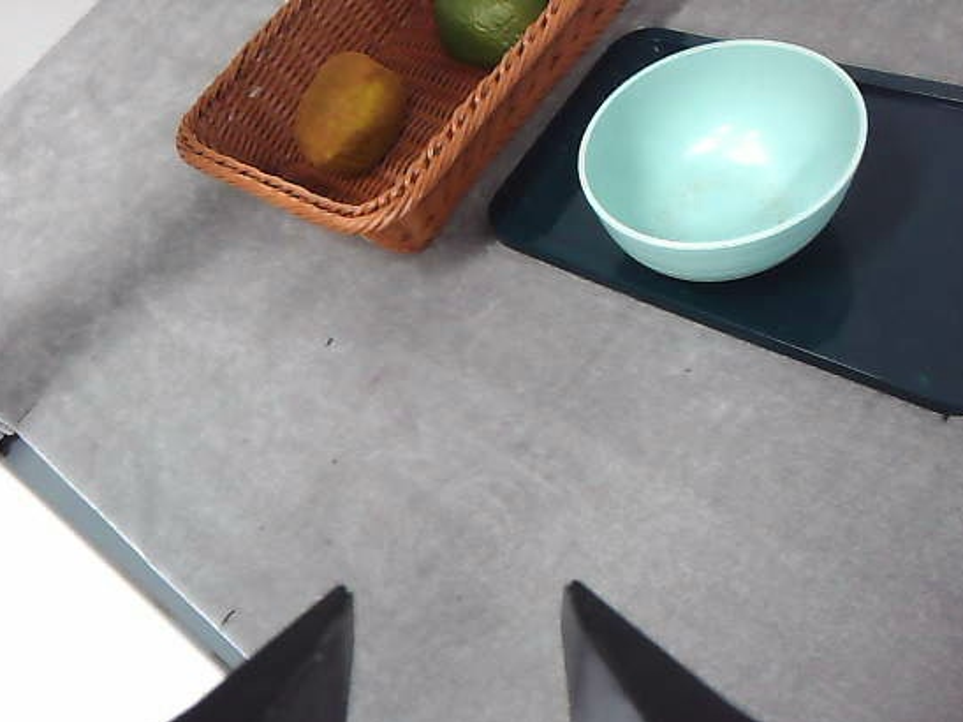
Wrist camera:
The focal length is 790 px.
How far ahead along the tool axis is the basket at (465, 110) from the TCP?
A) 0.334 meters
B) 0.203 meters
A
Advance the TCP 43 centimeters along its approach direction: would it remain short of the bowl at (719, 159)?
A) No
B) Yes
A
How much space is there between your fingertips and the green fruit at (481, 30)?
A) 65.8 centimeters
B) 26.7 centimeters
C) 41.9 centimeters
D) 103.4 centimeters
C
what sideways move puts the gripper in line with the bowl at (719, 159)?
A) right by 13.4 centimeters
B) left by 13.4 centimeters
A
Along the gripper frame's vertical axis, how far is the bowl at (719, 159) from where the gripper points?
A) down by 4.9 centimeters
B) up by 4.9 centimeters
B
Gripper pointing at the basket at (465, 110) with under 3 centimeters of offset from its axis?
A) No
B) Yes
A
